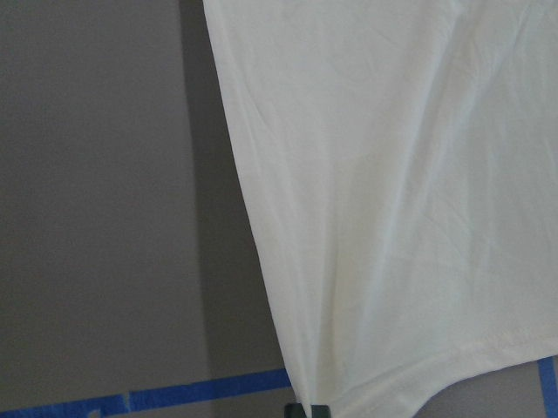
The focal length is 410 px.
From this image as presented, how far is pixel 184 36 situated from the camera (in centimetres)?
23.8

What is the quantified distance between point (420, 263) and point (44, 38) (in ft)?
0.84

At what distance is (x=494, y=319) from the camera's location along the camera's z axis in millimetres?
263

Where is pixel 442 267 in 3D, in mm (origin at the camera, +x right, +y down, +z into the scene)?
(103, 36, 255)

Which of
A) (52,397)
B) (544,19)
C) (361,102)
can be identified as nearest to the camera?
(52,397)

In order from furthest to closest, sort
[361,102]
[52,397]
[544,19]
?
[544,19], [361,102], [52,397]

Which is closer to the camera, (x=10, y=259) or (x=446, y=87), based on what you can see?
(x=10, y=259)

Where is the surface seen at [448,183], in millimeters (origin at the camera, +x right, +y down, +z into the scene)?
(109, -18, 260)

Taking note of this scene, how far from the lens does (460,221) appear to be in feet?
0.86

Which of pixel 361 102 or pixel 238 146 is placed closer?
pixel 238 146

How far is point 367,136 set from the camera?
0.816ft

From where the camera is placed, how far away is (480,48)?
0.26m

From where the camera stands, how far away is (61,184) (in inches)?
8.77

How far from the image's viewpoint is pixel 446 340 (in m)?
0.25

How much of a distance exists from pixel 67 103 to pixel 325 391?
0.21 meters

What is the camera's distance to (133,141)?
0.23 meters

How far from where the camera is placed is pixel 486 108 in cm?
26.8

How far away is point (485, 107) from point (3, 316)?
0.31 meters

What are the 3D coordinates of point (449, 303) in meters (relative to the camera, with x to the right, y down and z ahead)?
(0.106, 0.058, 0.254)

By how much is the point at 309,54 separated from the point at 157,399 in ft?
0.72

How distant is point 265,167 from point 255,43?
0.08 m

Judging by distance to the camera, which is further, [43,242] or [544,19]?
[544,19]

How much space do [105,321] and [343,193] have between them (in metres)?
0.15
